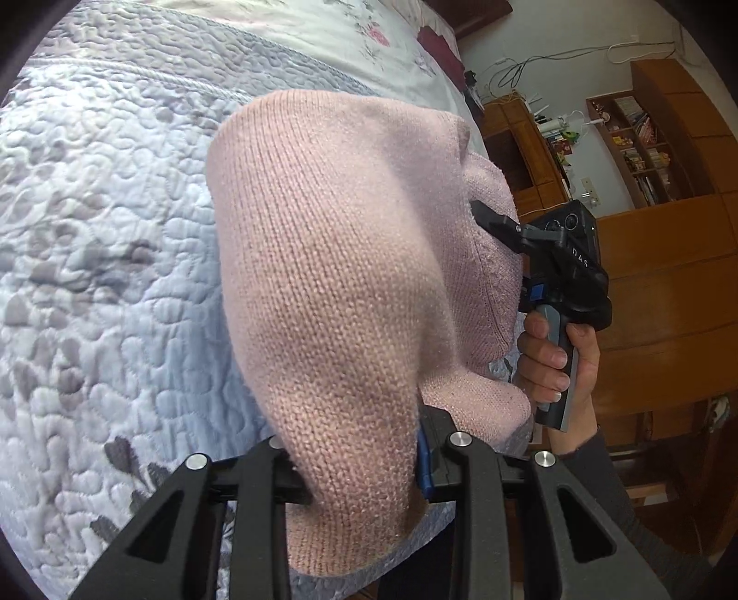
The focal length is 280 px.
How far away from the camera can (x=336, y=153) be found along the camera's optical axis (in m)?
0.093

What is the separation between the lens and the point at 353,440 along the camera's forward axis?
7.6 cm

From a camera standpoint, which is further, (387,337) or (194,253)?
(194,253)

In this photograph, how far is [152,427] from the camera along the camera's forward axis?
12.8cm

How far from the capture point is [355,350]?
0.264 ft

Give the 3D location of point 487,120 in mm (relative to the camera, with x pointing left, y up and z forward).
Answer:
(-930, 1509, 1694)

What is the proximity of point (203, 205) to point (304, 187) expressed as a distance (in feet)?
0.519

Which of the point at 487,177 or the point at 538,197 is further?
the point at 538,197

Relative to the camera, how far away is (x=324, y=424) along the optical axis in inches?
3.01

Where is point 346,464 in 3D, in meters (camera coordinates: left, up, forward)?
(0.006, -0.043, 0.073)

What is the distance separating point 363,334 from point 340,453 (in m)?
0.036

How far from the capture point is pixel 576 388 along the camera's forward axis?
226 millimetres

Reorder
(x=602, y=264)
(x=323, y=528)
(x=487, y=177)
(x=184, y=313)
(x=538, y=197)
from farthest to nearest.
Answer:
(x=538, y=197) → (x=602, y=264) → (x=487, y=177) → (x=184, y=313) → (x=323, y=528)

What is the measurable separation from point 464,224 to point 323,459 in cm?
14.7

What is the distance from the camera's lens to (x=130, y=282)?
13.5 cm

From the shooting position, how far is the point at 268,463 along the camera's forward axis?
6.7 centimetres

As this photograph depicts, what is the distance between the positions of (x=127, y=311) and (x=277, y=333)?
5.33 inches

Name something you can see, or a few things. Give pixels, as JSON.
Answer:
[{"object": "quilted bedspread", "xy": [101, 240]}]
